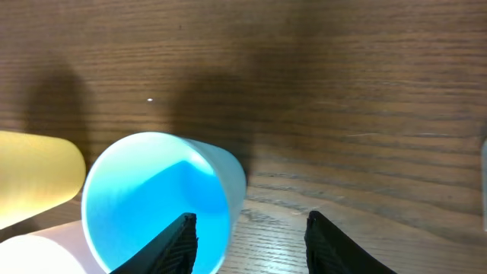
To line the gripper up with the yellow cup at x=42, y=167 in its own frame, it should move 14.3 centimetres left and 2.4 centimetres down.
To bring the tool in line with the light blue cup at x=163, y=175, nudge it left.
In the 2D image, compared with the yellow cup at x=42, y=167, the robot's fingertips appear lower.
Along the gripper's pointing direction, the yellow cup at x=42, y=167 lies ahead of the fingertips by 7.6 centimetres.
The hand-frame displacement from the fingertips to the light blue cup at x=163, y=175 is 5.7 centimetres left, 2.9 centimetres down and 7.4 centimetres forward.
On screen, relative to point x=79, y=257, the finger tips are higher.
